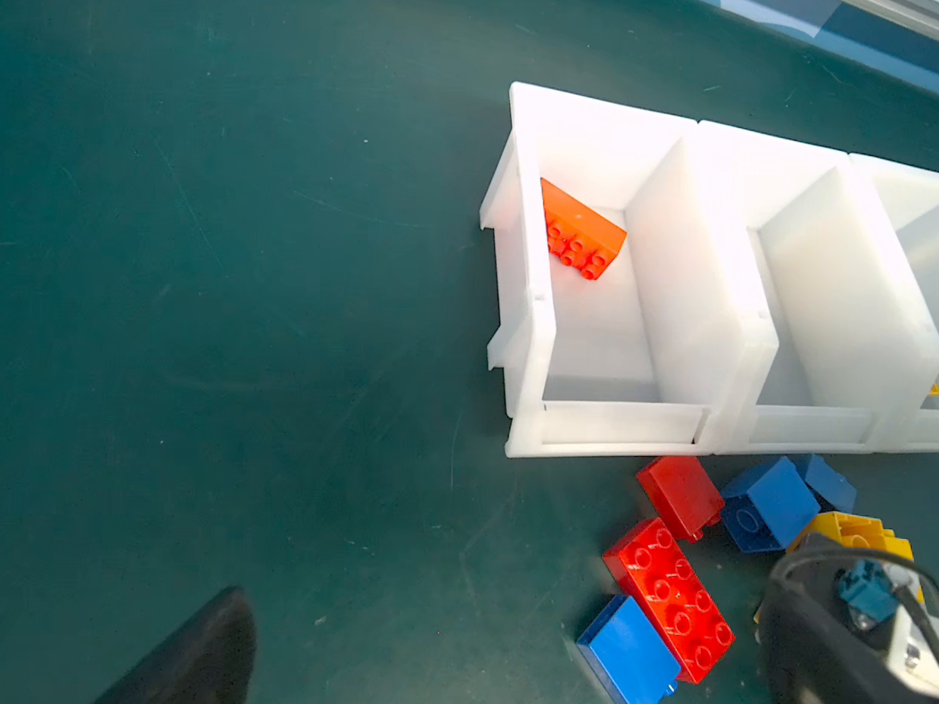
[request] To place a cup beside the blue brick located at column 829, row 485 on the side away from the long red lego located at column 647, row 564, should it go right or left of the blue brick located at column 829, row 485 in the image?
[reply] right
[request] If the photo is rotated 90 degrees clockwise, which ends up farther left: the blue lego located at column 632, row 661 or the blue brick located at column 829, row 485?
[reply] the blue lego
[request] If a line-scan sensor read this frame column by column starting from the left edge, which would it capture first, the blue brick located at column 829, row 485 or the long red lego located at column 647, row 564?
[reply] the long red lego
